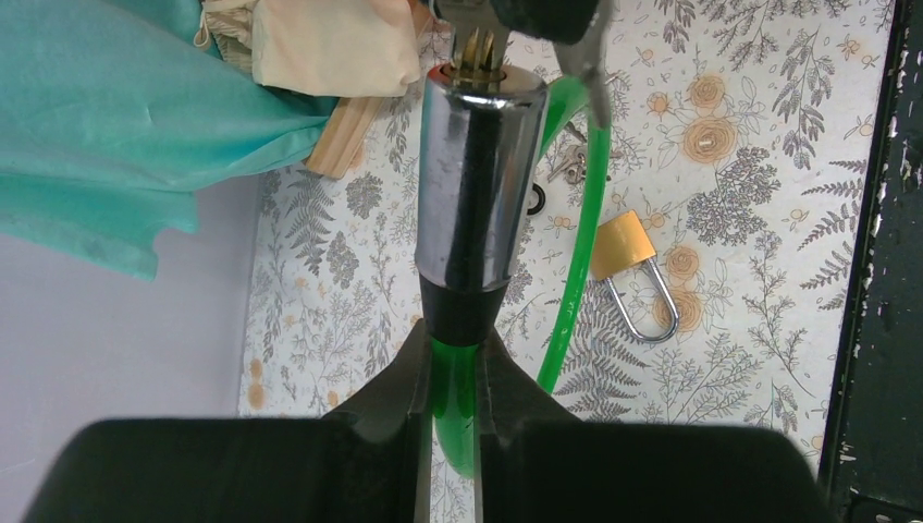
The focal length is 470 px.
To move the brass padlock closer to the middle of the picture, which way would it have to go, right or left?
[A] left
[B] right
Answer: [A]
Counting pixel columns from the left edge, does the brass padlock come before the middle column?
[A] yes
[B] no
Answer: [B]
In a re-render with exponential distance fog, which would show weaker contrast, the chrome cylinder @ x=482, y=120 or the brass padlock?
[A] the brass padlock
[B] the chrome cylinder
Answer: [A]
